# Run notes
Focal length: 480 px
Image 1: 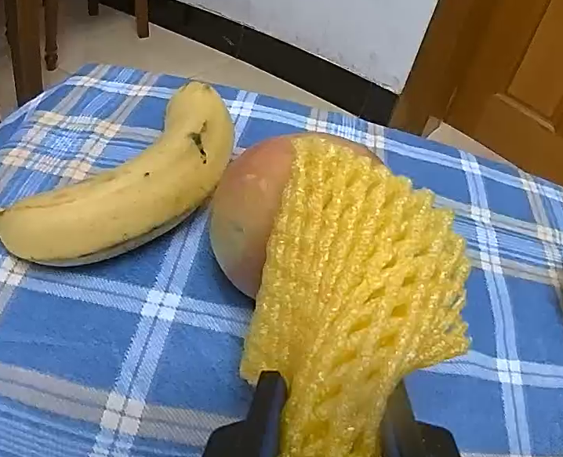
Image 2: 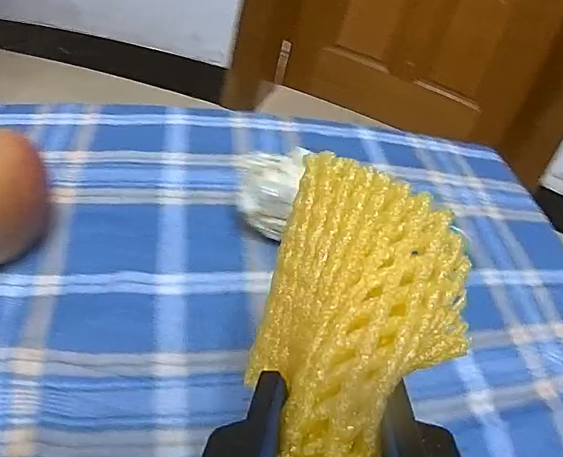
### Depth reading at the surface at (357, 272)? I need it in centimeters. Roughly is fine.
around 12 cm

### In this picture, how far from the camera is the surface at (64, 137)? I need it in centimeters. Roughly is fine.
around 31 cm

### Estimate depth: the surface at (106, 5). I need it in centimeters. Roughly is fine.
around 135 cm

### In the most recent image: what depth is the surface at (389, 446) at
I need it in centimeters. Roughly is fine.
around 9 cm

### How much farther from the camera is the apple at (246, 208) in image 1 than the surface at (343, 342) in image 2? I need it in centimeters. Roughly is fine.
4 cm

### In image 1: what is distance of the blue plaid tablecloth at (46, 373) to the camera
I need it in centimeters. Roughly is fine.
around 15 cm

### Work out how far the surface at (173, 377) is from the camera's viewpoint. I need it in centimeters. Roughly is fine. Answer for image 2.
around 20 cm

